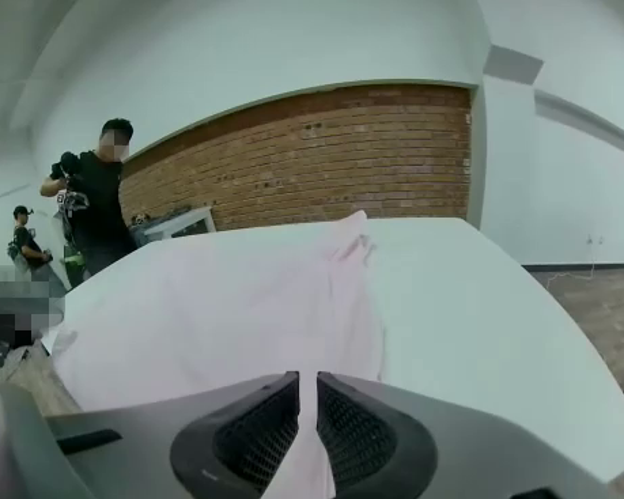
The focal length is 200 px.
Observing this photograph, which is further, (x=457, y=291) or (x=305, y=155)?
(x=305, y=155)

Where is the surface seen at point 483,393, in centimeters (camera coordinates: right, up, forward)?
(14.8, -11.7, 11.8)

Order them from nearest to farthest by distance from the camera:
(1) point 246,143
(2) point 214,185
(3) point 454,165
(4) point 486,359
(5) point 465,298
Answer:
(4) point 486,359 < (5) point 465,298 < (3) point 454,165 < (1) point 246,143 < (2) point 214,185

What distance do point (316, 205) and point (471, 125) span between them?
126.3 cm

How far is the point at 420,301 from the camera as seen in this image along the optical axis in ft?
0.745

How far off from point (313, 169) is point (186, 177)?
3.686ft

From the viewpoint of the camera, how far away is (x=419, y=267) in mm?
276

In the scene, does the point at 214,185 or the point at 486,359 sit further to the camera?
the point at 214,185

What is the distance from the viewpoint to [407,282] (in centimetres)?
24.8

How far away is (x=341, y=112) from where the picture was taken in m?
1.271

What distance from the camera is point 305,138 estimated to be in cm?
137.8

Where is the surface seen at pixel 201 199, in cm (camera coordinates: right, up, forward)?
(-97.2, 46.5, 169.0)

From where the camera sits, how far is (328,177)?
1461mm

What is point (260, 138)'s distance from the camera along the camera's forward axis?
4.663 ft

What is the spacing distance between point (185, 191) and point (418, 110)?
1.945m

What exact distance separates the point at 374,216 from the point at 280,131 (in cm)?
92.2

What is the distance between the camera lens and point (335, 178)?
4.775 ft

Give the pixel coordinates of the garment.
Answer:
[234, 310]
